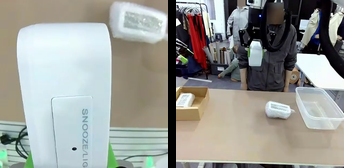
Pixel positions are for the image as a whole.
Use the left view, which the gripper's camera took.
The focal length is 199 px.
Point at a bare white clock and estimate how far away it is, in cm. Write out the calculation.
Pixel: (64, 95)
Opposite edges: (24, 116), (109, 114)
Size in the image = sqrt((109 - 24)^2 + (116 - 114)^2) = 85 px
Real size ≈ 4.3 cm
Depth = focal length * real size / size in the image = 199 * 4.3 / 85 = 10.1 cm
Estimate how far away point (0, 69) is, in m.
0.568
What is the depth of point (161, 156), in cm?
77.1
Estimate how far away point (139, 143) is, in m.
0.768
